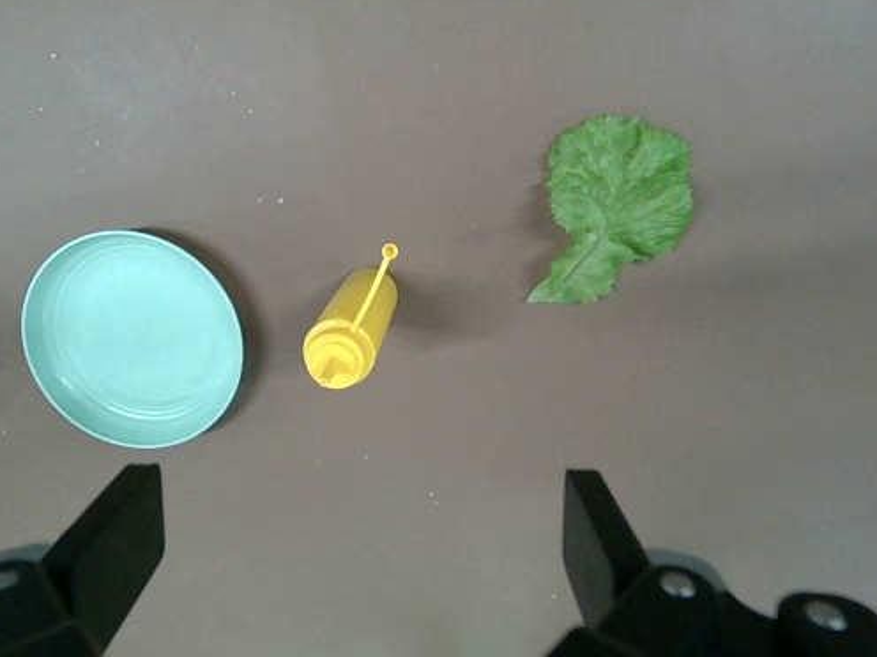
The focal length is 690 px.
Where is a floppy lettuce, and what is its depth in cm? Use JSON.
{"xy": [616, 184], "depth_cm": 53.8}
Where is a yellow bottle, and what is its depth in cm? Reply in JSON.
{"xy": [345, 339], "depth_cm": 43.3}
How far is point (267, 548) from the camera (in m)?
0.65
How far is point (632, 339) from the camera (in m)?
0.57
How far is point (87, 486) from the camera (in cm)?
64.9
